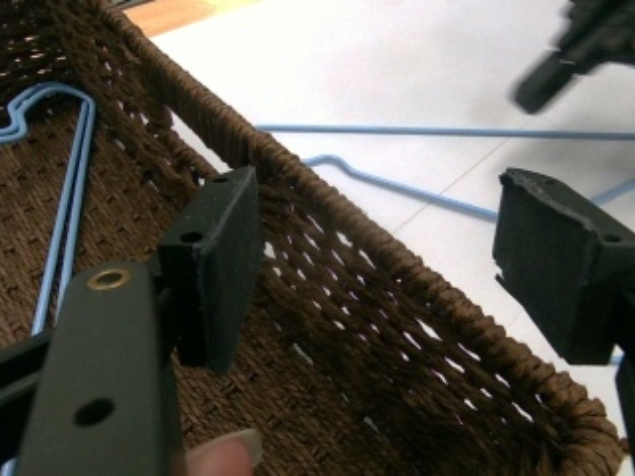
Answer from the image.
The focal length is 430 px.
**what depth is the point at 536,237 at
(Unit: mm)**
Roughly 92 millimetres.

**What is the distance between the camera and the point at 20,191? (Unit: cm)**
Roughly 28.6 centimetres.

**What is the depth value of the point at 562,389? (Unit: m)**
Roughly 0.104 metres.

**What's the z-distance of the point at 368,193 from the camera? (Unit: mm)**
Roughly 304 millimetres.

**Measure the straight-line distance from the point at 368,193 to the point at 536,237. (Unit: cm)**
Roughly 21.4 centimetres.

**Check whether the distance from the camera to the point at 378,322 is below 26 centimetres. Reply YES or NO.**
YES.

